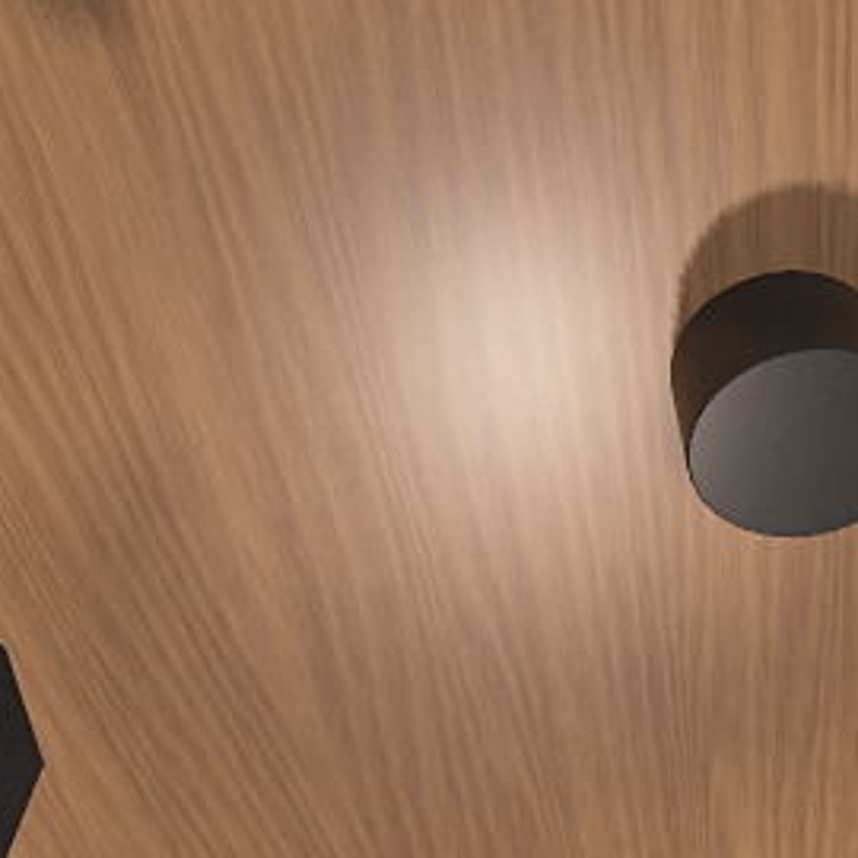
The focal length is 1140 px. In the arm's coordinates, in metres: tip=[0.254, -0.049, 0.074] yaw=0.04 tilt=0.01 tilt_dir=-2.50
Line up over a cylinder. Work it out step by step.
Cylinder: at (796, 405)
Where the gripper would land: (556, 309)
Gap right in the image ≈ 0.033 m
Gap up in the image ≈ -0.002 m
Image right, in the arm's axes = (cos(yaw), sin(yaw)) = (cos(0.04), sin(0.04)) = (0.999, 0.040)
Image up, in the arm's axes = (-sin(yaw), cos(yaw)) = (-0.040, 0.999)
Move = gap right × image right + gap up × image up = 0.033 × (0.999, 0.040) + (-0.002) × (-0.040, 0.999) = (0.033, -0.001) m
Target = tip + move = (0.254, -0.049) + (0.033, -0.001) = (0.287, -0.050) m
Length of the move = √(0.033² + (-0.001)²) = 0.033 m
Lined up before the move (within 0.02 m)? 0.033 ≥ 0.02, so no
